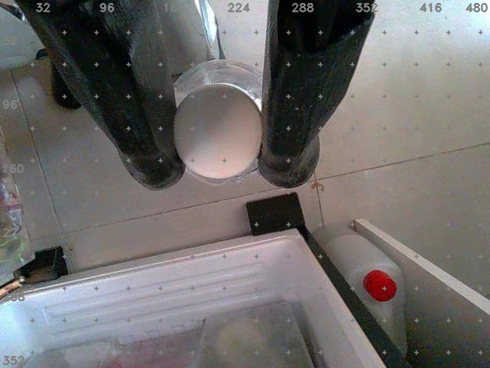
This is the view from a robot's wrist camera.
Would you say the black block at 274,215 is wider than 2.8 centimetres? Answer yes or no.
yes
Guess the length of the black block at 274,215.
10.8 centimetres
